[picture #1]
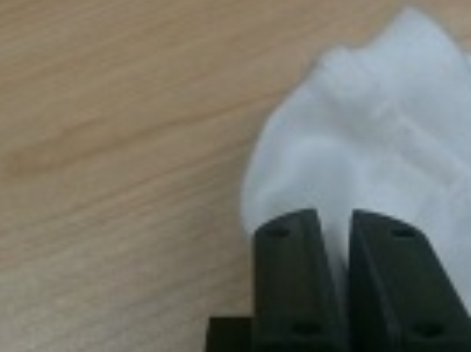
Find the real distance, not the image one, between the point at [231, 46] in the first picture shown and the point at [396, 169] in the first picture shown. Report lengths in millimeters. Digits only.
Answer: 48
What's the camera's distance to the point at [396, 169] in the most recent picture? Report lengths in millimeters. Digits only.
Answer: 129
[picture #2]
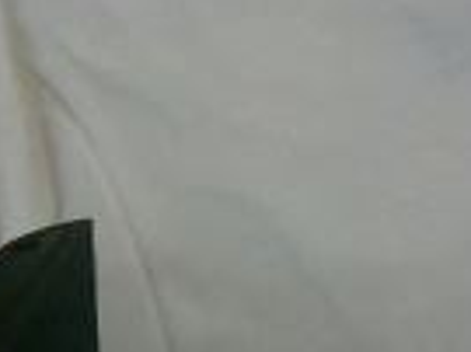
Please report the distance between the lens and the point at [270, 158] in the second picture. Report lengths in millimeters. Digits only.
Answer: 174
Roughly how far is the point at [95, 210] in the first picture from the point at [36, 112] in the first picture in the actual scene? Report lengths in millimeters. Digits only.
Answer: 26
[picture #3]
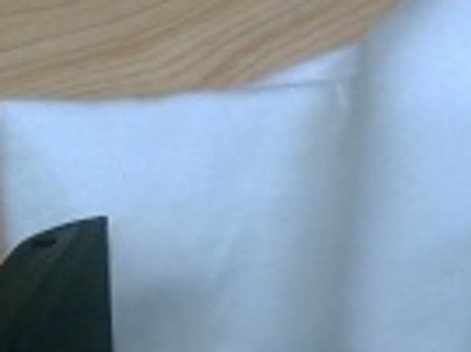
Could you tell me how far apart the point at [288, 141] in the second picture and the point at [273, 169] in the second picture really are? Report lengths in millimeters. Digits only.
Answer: 9
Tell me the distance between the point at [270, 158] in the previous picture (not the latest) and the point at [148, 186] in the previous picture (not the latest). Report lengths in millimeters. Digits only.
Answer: 29
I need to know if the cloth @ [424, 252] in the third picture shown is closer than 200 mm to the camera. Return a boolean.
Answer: true
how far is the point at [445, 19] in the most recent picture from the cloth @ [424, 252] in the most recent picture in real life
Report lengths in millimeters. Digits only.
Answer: 39
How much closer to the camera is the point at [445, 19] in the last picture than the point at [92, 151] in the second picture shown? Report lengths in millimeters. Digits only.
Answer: 52
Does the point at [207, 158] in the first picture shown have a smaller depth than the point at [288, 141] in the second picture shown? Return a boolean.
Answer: true
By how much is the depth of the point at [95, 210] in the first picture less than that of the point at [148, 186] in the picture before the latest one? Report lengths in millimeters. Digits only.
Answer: 28
